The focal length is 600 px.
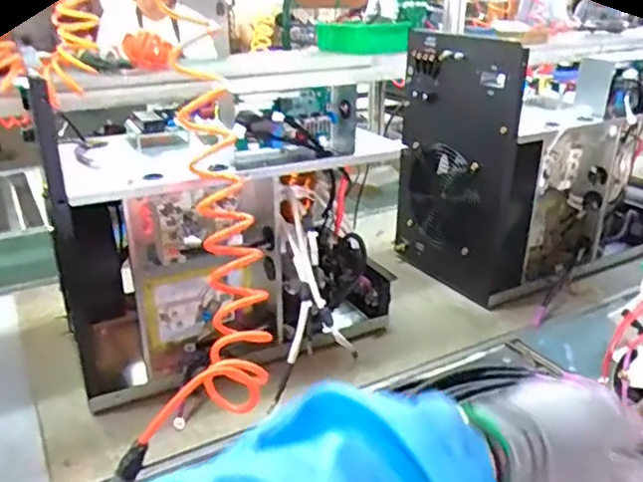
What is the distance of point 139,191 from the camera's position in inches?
30.89

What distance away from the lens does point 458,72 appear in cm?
105.1

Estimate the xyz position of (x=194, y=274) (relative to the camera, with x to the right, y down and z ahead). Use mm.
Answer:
(-202, 53, 946)

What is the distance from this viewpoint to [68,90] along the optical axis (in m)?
1.106

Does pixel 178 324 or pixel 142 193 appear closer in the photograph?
pixel 142 193

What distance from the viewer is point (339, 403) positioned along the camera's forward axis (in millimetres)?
368

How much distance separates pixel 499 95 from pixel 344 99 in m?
0.282

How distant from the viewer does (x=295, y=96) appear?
2.778 ft

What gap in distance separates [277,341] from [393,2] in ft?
3.090

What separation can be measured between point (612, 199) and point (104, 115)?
1.188 m

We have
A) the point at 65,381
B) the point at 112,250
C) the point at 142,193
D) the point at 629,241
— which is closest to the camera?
the point at 142,193

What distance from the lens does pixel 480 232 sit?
3.644ft

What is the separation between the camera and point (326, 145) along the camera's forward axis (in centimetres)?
86.9

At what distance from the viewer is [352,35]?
1530mm

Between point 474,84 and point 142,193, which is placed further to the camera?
point 474,84

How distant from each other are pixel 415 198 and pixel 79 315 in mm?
676

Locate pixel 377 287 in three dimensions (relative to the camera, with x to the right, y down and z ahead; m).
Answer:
(0.101, 0.083, 1.073)

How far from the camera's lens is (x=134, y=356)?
105.3cm

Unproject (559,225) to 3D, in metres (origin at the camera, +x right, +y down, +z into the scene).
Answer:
(0.496, -0.032, 1.237)

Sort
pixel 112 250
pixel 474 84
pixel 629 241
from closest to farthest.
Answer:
1. pixel 112 250
2. pixel 474 84
3. pixel 629 241

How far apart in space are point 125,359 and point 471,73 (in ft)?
2.578

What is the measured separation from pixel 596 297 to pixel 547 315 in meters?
0.113

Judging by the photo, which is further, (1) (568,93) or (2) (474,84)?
(1) (568,93)
